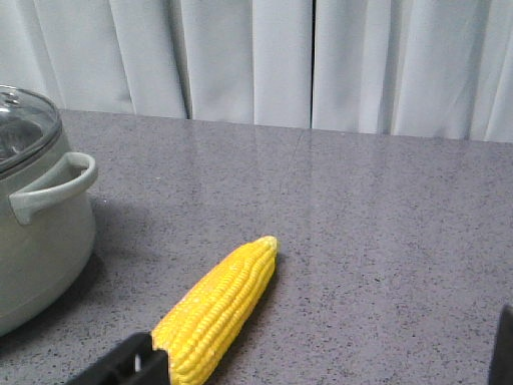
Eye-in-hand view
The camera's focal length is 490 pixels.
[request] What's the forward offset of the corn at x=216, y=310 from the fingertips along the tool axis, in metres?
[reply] 0.222
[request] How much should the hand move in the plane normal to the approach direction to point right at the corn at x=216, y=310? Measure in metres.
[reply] left: 0.079, then down: 0.113
